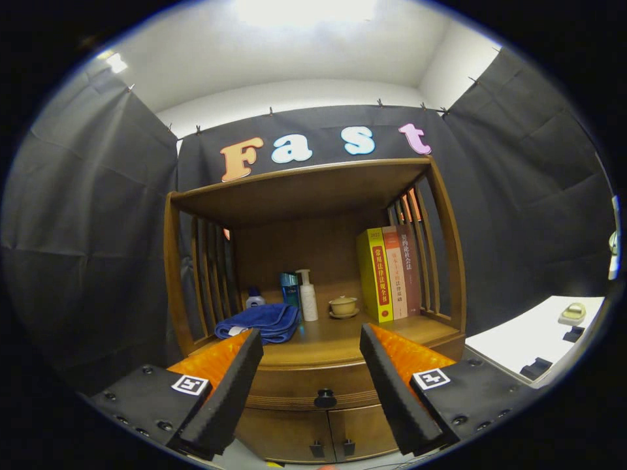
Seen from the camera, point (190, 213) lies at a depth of 49.4 centimeters.
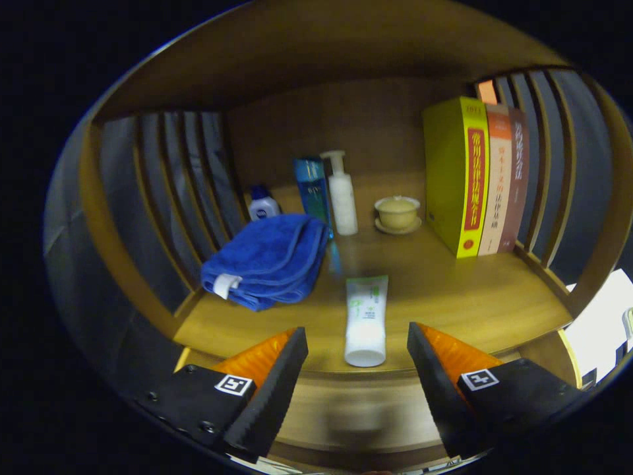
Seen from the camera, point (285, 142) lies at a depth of 40.2 centimeters.
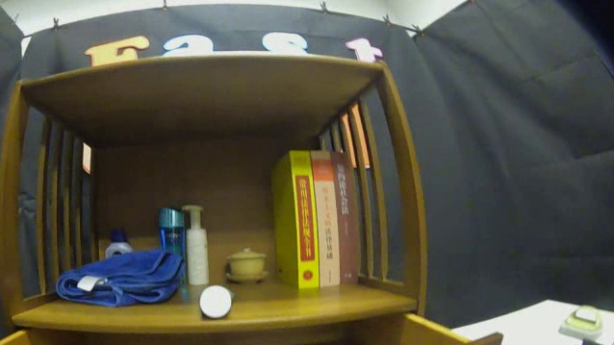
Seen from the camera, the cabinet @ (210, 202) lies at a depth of 68.1 centimeters.
